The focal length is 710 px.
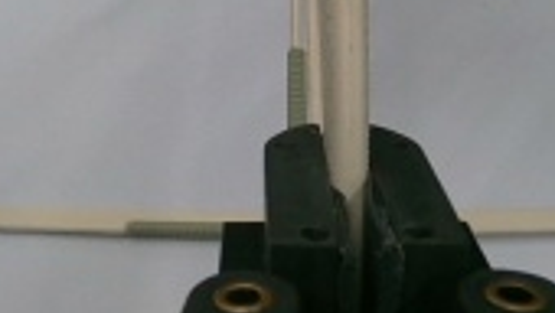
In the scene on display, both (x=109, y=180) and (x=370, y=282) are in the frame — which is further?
(x=109, y=180)

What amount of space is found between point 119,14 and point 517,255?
0.254 meters

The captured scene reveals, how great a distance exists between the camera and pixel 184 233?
30.9cm

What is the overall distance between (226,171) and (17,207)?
0.097 metres

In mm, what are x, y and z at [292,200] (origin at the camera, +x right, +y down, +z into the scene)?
(2, 5, 83)

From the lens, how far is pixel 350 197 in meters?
0.087

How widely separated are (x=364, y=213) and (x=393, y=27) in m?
0.329

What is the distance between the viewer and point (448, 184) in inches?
13.01

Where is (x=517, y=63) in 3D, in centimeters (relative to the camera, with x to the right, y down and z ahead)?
(12.9, -5.0, 38.2)

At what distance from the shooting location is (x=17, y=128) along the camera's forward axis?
0.353m

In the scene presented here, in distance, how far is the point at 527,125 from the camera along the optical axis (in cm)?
35.4

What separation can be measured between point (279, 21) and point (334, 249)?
0.341 metres

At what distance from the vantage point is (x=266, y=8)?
1.354 feet

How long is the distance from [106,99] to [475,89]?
191mm

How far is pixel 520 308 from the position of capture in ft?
0.230

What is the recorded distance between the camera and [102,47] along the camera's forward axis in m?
0.391

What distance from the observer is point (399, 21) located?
0.405 m

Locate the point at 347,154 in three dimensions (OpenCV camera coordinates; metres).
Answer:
(0.008, 0.000, 0.086)

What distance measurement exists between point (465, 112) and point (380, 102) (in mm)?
43
